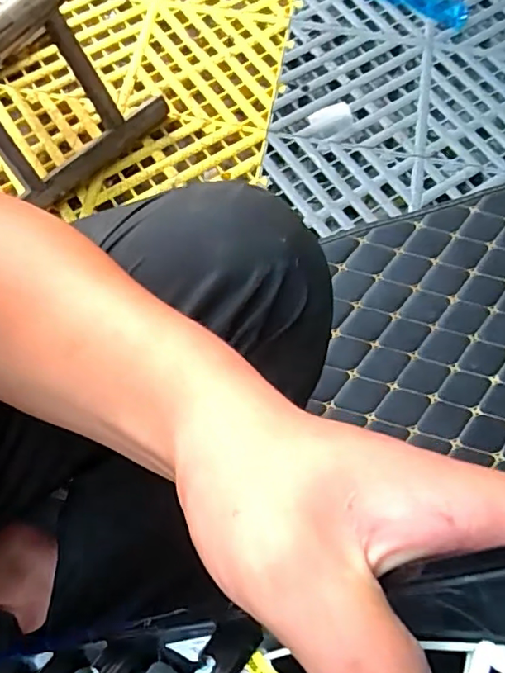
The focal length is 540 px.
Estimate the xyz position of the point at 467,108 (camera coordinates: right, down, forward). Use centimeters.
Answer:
(29.0, -31.3, 77.4)

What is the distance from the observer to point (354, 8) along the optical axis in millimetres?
823

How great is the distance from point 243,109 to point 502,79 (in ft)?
1.209

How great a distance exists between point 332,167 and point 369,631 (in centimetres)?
65.9

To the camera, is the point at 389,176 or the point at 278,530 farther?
the point at 389,176

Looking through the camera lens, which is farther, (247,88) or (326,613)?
(247,88)

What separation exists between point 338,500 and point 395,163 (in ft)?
2.171

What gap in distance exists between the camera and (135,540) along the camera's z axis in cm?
32.1

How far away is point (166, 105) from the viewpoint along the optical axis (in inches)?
27.92

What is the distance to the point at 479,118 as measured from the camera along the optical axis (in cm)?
76.7

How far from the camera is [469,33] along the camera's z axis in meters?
0.820

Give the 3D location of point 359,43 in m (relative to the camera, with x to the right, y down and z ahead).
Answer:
(0.150, -0.426, 0.799)

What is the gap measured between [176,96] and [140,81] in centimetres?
5.7

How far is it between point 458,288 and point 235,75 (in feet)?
1.378

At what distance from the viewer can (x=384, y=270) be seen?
65.0cm

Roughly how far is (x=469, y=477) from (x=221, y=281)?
0.555ft

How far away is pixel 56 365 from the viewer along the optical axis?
0.731 ft

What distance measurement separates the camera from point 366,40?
0.801 metres

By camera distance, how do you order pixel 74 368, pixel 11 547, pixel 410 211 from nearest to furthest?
pixel 74 368 → pixel 11 547 → pixel 410 211

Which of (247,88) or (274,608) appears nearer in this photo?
(274,608)

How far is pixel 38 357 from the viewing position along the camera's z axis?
22.8 cm

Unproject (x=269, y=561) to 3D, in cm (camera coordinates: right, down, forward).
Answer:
(0.3, 5.5, 13.3)

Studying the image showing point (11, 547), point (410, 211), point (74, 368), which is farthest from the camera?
point (410, 211)
